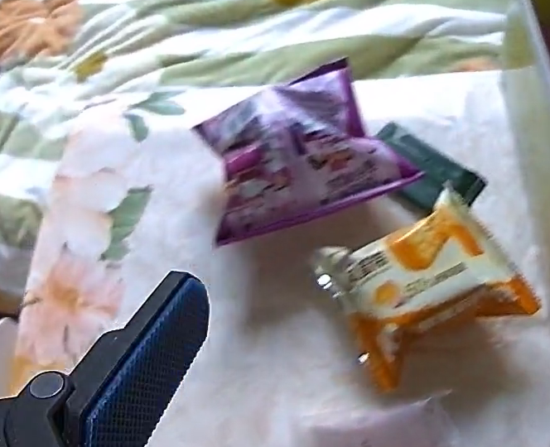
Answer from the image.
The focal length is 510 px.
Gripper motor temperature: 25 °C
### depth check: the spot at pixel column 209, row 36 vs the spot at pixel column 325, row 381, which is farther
spot at pixel column 209, row 36

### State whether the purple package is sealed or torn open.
It looks sealed.

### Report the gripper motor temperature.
The gripper motor temperature is 25 °C.

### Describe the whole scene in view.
Several wrapped packages, including a purple one, an orange and cream one and a dark green one, lie on a pale surface with a floral print. Green and white patterned fabric is visible behind them. A black and blue gripper finger reaches in from the lower left.

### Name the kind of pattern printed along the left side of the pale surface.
Flowers and leaves.

